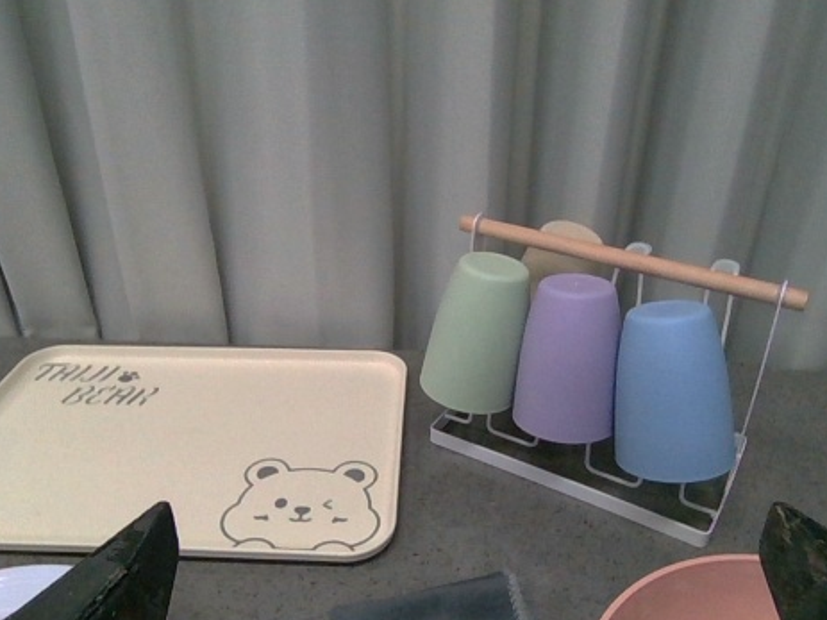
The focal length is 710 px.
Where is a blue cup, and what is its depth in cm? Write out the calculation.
Position in the image: (674, 436)
Edges: (675, 301), (675, 481)
Apparent span = 481 − 301 = 180 px
Physical span ≈ 11.7 cm
Distance = focal length × physical span / apparent span = 710 × 11.7 / 180 = 46.1 cm
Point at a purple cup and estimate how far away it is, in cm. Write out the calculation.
Position in the image: (567, 361)
Edges: (560, 441), (575, 274)
Apparent span = √((575 − 560)² + (441 − 274)²) = 168 px
Physical span ≈ 11.8 cm
Distance = focal length × physical span / apparent span = 710 × 11.8 / 168 = 49.9 cm
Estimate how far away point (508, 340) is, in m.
0.517
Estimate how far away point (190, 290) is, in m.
0.728
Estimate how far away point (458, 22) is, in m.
0.592
